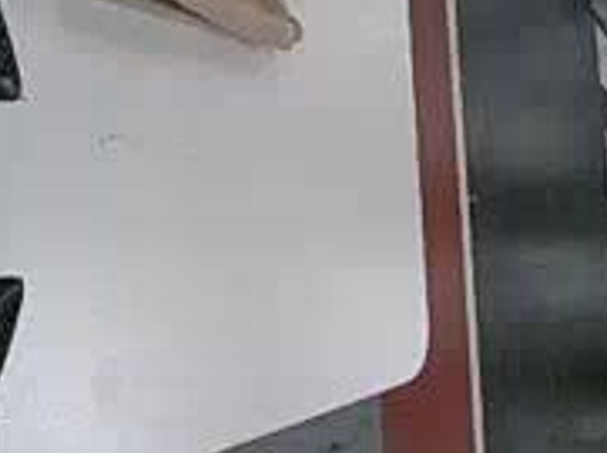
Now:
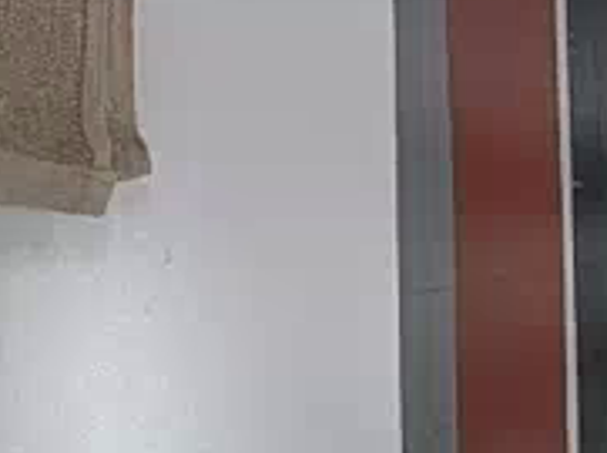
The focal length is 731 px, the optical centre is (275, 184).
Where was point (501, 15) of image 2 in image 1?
hidden
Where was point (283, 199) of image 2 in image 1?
[363, 128]
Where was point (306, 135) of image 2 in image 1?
[372, 88]
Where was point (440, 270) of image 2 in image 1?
hidden
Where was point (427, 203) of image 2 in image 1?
hidden
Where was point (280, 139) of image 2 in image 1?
[359, 87]
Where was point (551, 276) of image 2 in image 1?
[454, 283]
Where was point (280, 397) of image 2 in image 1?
[368, 260]
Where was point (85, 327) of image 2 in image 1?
[280, 188]
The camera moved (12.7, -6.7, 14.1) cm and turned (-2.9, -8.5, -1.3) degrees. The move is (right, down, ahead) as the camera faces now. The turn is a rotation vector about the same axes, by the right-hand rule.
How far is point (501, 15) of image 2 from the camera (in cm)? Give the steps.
Same point in image 1: hidden, so can't triangulate
Estimated depth ~ 238.7 cm
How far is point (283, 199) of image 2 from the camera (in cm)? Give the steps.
Same point in image 1: (363, 128)
Lens distortion: small
With the camera's turn undone = (363, 128) rotated by (2.9, 8.5, 1.3) degrees = (478, 92)
Disparity in x = 478 - 283 = 195 px
Pixels from centre = 478 - 275 = 203 px
Depth = (focal length * move right - pixels from centre * move ahead) / disparity = (731 * 12.7 - 203 * 14.1) / 195 = (9283.7 - 2862.3) / 195 = 6421.4 / 195 = 32.9 cm
